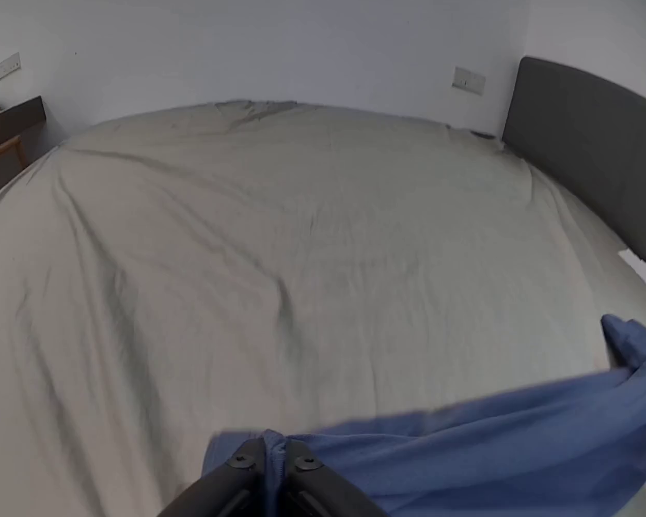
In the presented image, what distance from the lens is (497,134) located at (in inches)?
51.85

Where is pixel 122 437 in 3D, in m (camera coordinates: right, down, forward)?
(-0.135, 0.118, 0.141)

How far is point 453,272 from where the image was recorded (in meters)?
0.339

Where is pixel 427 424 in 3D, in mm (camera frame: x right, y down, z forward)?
(80, 116, 183)

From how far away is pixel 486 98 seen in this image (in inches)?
47.55

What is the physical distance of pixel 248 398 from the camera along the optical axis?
0.185m

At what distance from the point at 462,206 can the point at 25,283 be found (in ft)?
2.247

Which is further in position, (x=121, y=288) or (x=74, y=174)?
(x=74, y=174)

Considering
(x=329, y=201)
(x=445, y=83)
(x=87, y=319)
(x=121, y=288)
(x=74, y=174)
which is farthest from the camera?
(x=445, y=83)

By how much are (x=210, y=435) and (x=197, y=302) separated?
0.414ft

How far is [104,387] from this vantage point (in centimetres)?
16.6

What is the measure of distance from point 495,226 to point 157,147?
744mm

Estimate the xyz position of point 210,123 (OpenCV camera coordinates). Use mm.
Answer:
(-328, -436, 823)

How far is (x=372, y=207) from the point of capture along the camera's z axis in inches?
17.23

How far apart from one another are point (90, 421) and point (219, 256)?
0.208 metres

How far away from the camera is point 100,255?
11.33 inches

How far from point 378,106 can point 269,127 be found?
671 mm

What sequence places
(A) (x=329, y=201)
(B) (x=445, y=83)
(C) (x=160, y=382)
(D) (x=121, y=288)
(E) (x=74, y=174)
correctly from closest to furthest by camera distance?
(C) (x=160, y=382), (D) (x=121, y=288), (A) (x=329, y=201), (E) (x=74, y=174), (B) (x=445, y=83)

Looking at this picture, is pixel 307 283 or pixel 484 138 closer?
pixel 307 283

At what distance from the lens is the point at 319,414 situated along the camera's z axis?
184 mm

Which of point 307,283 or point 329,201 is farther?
point 329,201

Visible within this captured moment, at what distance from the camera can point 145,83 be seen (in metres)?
0.997

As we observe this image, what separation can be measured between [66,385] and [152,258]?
0.169 metres
